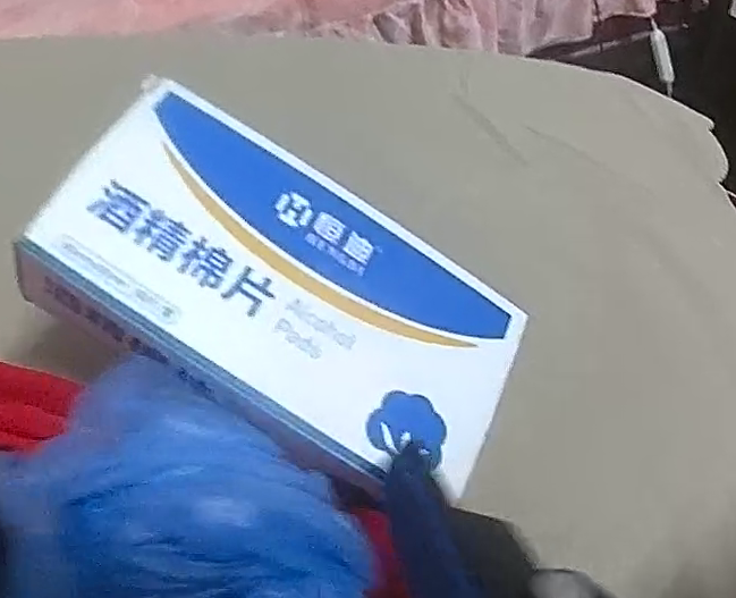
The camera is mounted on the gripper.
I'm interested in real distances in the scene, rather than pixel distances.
distance from point [255, 483] to point [490, 336] is roughly 0.07 meters
Of point [199, 564] and point [483, 413], the lower depth value goes to point [199, 564].
The camera sees point [641, 580] at a depth of 0.16 meters.
Seen from the camera, point [7, 129] lies at a depth of 0.25 meters.
Of point [210, 373] and point [490, 336], the more distant from the viewpoint is point [490, 336].
